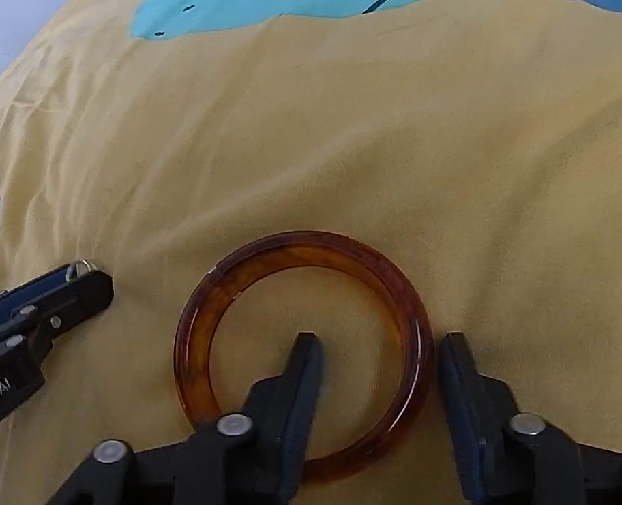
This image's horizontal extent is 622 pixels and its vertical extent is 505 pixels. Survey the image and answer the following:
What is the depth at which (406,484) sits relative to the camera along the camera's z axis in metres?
0.091

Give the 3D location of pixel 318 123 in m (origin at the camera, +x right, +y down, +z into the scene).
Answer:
(0.002, -0.049, 0.155)

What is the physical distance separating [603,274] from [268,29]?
0.663ft

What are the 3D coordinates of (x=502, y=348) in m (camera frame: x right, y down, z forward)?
(0.047, 0.025, 0.096)

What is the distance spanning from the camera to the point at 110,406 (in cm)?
13.3

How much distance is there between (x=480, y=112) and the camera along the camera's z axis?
131mm

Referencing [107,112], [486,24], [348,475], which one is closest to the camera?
[348,475]

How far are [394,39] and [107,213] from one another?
0.501ft

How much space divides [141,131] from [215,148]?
6.4 centimetres

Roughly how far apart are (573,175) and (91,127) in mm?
261

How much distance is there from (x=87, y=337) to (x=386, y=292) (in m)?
0.121

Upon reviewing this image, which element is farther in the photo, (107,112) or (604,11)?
(107,112)

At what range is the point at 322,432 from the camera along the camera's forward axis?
0.103 meters

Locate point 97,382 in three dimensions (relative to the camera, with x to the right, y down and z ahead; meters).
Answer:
(-0.082, 0.049, 0.140)

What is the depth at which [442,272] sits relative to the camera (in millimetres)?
111

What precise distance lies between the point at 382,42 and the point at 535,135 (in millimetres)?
85

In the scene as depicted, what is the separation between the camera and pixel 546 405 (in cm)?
8.4

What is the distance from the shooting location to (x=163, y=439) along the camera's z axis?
12.0 centimetres

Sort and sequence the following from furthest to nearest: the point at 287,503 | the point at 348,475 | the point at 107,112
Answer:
the point at 107,112, the point at 348,475, the point at 287,503

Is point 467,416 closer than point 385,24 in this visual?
Yes

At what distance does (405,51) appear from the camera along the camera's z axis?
160 mm

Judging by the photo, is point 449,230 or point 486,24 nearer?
point 449,230

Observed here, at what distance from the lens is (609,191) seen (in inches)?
3.94
